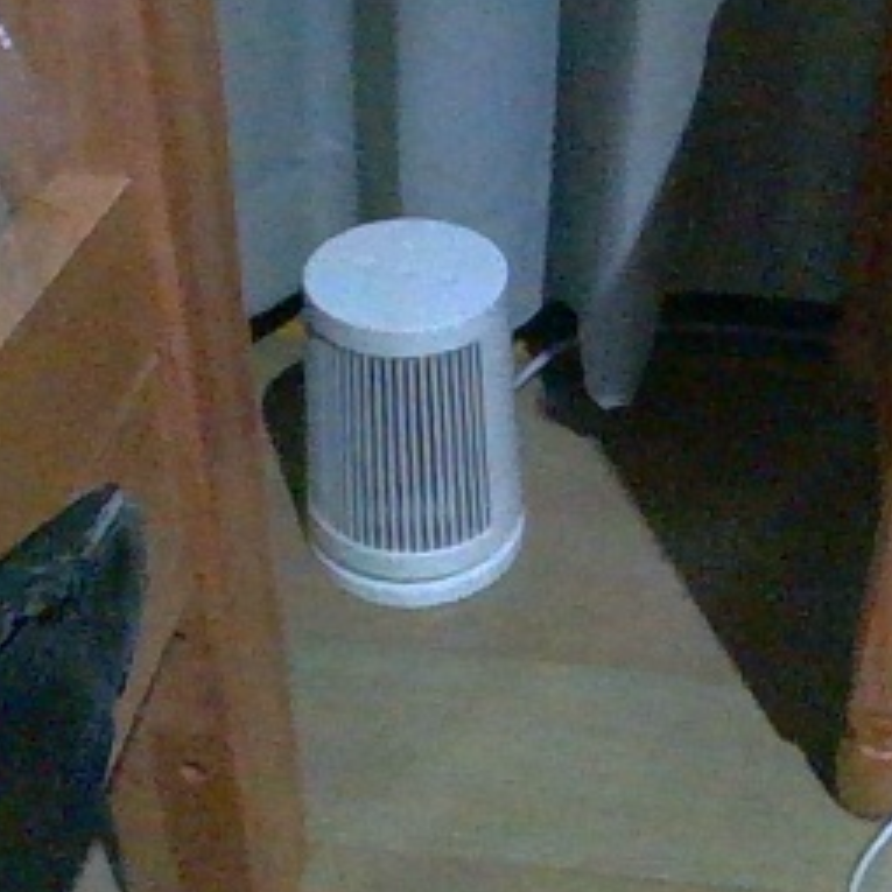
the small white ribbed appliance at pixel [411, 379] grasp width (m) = 0.12
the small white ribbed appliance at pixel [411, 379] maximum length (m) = 0.23
